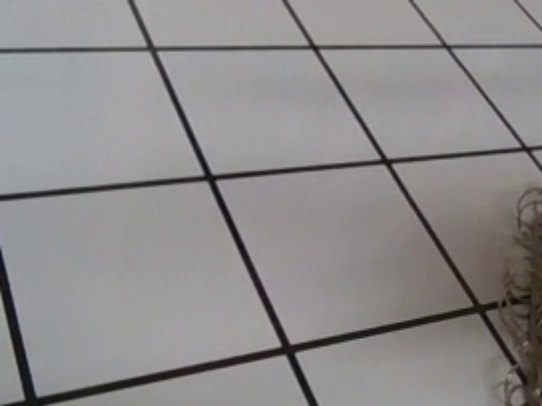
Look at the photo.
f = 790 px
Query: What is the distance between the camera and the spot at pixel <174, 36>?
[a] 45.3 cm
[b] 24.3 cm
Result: a
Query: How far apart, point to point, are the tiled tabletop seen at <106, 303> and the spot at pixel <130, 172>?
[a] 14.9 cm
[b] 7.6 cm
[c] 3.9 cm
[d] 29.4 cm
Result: b
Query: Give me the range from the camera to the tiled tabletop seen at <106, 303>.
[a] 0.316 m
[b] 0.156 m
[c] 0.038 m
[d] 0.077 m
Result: a
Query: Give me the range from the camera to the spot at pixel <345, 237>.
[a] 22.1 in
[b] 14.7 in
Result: b
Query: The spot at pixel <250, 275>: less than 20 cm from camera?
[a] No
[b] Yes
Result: a
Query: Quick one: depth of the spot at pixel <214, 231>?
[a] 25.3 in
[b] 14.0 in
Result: b
